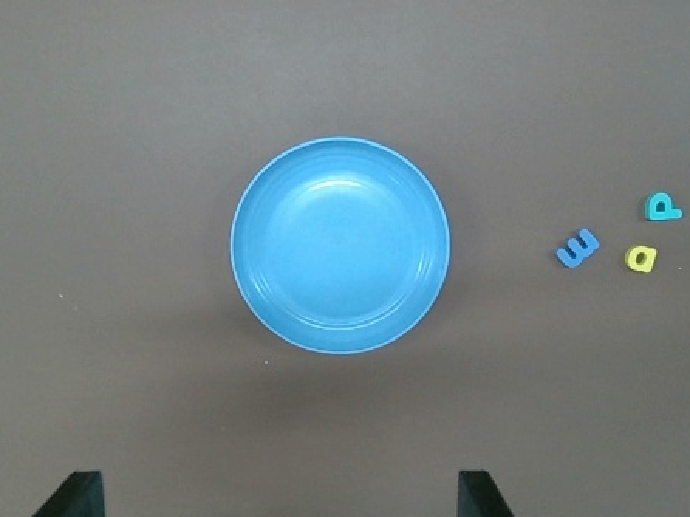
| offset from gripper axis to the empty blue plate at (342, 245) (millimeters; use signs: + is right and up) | 30, 39 |
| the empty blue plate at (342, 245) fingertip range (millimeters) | 401 |
